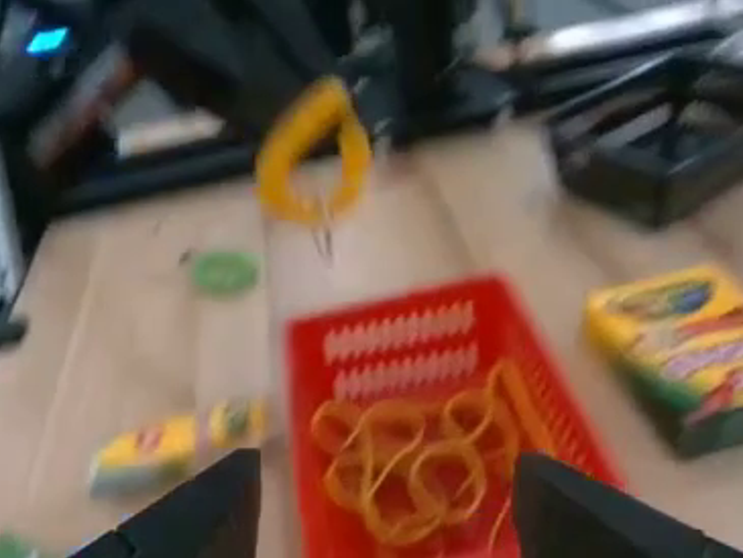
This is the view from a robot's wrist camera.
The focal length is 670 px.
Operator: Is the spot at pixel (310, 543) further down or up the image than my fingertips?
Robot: down
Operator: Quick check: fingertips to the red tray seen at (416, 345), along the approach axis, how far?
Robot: 9.1 in
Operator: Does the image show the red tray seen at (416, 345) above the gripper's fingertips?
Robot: yes
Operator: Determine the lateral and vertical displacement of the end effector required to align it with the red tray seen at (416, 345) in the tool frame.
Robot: 1.3 in to the right and 2.3 in down
